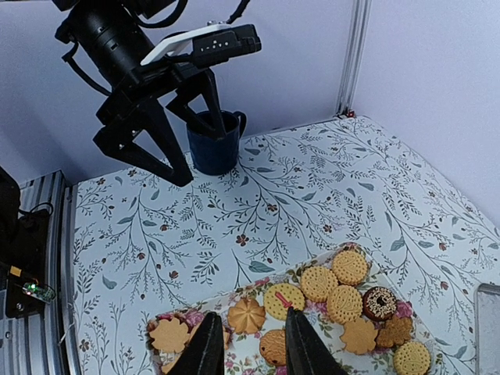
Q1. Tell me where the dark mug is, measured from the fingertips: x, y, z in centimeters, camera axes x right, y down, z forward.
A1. (-6.0, -10.0, 33.5)

